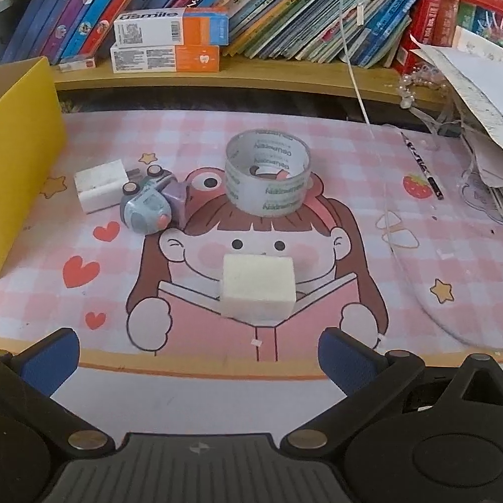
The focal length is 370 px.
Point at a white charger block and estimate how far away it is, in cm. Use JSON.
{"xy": [99, 188], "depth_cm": 33.6}
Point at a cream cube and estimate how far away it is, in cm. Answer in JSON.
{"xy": [259, 292], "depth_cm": 25.7}
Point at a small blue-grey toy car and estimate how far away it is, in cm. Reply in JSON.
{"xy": [149, 204], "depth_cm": 30.5}
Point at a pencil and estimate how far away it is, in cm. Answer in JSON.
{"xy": [421, 164], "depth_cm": 38.4}
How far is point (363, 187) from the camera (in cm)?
36.3
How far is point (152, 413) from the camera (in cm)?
23.0
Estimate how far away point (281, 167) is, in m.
0.382
